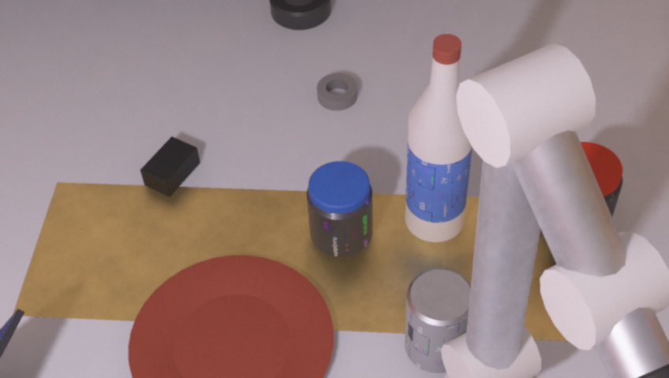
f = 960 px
which farther pixel (386, 64) or the jar at (340, 208): pixel (386, 64)
which farther pixel (465, 55) or pixel (321, 341): pixel (465, 55)
which farther pixel (480, 146) or the bottle at (438, 151): bottle at (438, 151)
